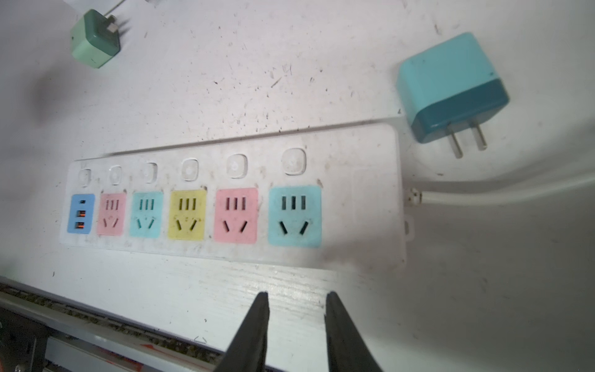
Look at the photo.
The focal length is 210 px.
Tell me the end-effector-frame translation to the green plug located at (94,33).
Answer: Left by 22.4cm; up by 12.3cm; forward by 21.9cm.
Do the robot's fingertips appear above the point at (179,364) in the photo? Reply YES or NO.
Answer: YES.
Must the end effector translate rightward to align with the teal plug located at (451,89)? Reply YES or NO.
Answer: YES.
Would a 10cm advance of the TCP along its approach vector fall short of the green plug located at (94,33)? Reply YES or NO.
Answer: YES.
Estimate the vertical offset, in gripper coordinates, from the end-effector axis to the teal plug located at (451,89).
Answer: Up by 7.9cm.
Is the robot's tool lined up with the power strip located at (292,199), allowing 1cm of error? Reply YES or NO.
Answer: NO.
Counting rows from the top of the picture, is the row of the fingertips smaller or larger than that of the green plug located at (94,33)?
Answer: Larger.
